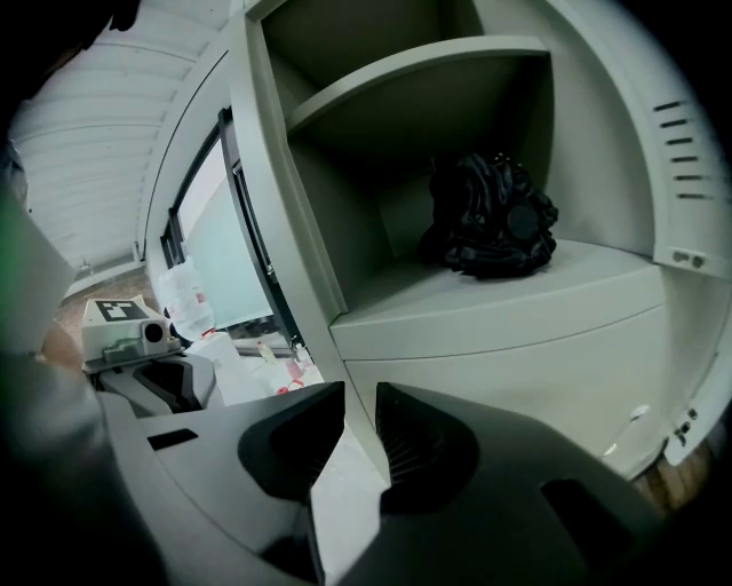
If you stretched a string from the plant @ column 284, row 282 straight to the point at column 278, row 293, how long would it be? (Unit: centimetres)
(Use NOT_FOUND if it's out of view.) NOT_FOUND
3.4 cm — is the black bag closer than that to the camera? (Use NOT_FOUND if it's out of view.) No.
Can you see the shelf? Yes.
